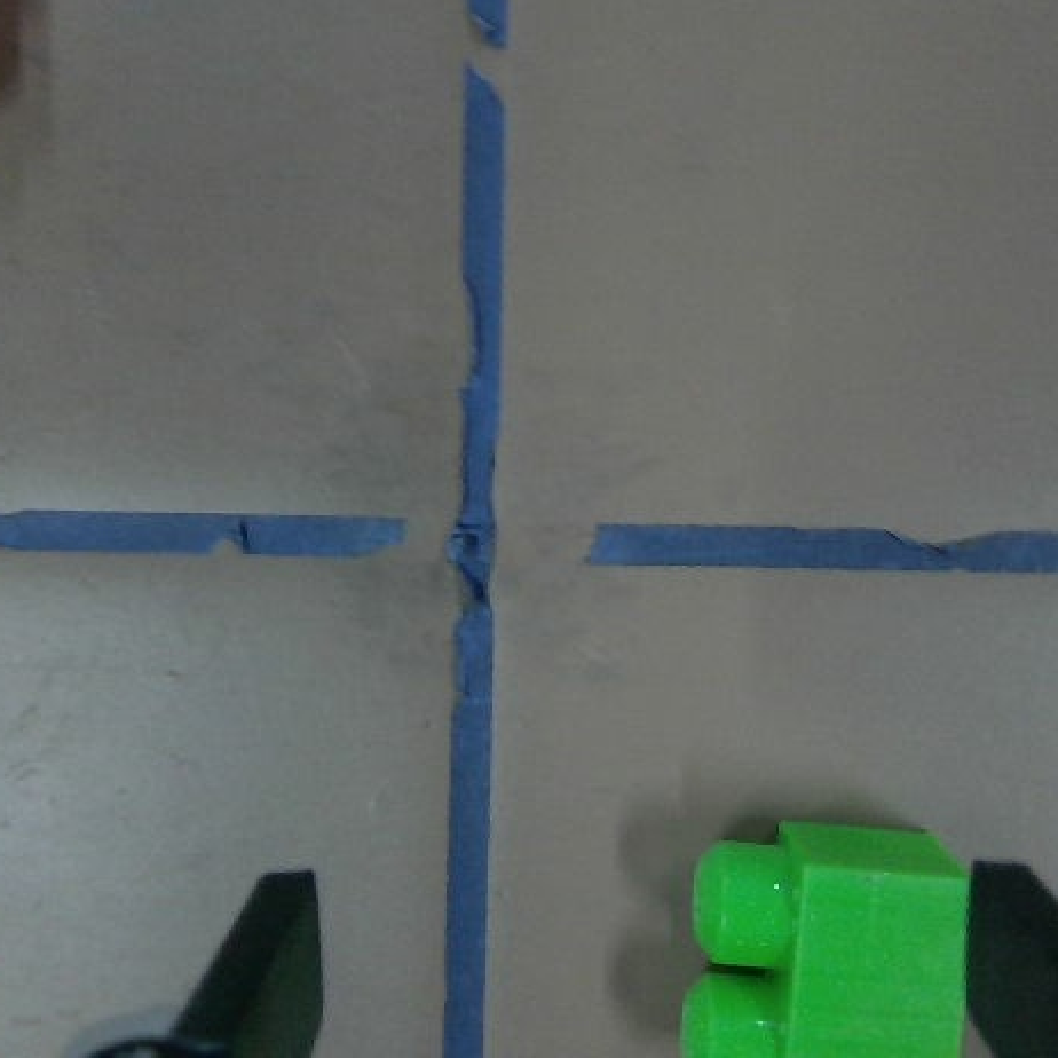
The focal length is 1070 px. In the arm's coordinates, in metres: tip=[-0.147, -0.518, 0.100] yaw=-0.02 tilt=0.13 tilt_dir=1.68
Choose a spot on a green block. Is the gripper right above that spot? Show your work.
Green block: at (841, 919)
Where the gripper would land: (616, 750)
Gap right in the picture ≈ 0.047 m
Gap up in the picture ≈ -0.031 m
Picture right, in the arm's axes = (cos(yaw), sin(yaw)) = (cos(-0.02), sin(-0.02)) = (1.000, -0.020)
Picture up, in the arm's axes = (-sin(yaw), cos(yaw)) = (0.020, 1.000)
Move = gap right × picture right + gap up × picture up = 0.047 × (1.000, -0.020) + (-0.031) × (0.020, 1.000) = (0.046, -0.032) m
Target = tip + move = (-0.147, -0.518) + (0.046, -0.032) = (-0.101, -0.550) m
Distance to move = √(0.046² + (-0.032)²) = 0.056 m
Lined up (within 0.02 m)? 0.056 ≥ 0.02, so no
